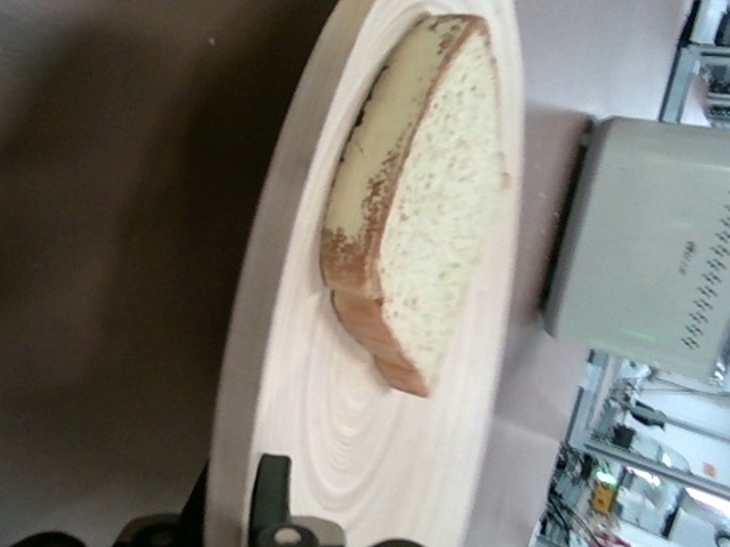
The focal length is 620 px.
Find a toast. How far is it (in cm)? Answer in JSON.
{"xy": [421, 195], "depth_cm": 18.7}
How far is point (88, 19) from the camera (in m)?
0.138
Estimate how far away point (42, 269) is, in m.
0.145
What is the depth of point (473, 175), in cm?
22.9
